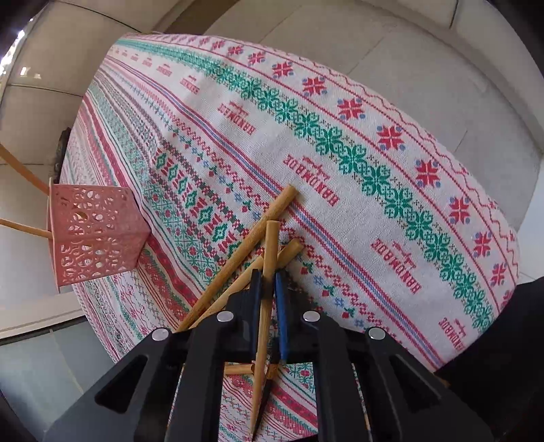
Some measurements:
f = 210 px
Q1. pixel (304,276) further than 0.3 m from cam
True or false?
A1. false

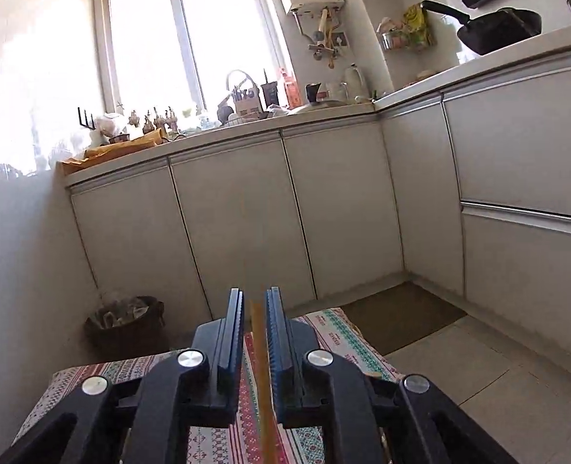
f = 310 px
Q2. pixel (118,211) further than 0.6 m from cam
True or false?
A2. true

